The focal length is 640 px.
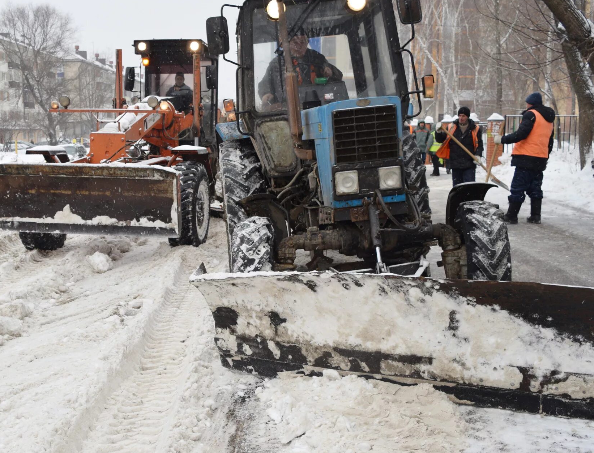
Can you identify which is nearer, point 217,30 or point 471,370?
point 471,370

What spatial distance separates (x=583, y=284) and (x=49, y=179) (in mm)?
5729

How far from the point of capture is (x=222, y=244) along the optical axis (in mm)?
8496

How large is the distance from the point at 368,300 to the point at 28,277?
4569 mm

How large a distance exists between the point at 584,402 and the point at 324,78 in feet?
10.5

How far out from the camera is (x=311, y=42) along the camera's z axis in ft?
17.4

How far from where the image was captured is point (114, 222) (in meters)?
7.07

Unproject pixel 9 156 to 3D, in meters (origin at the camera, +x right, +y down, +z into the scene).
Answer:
(-15.81, -3.86, 35.32)

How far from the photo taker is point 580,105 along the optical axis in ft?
46.5

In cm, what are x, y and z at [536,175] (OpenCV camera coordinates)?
(357, -77, 942)

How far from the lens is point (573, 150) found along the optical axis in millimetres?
21646

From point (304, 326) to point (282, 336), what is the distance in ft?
0.57

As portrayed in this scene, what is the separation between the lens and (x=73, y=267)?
716cm

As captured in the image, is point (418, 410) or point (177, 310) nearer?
point (418, 410)

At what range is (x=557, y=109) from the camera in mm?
32669

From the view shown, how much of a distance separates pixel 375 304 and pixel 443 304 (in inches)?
14.9

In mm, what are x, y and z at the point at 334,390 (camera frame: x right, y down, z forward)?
(219, 948, 3665)

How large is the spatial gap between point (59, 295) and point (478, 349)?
13.9 ft

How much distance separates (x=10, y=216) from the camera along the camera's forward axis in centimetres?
732

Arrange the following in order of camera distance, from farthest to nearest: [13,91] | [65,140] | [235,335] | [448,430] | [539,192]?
[13,91] > [65,140] > [539,192] > [235,335] > [448,430]

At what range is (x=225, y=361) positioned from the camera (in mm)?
4130

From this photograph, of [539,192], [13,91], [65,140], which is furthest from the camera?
[13,91]

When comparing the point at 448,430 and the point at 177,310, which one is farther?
the point at 177,310
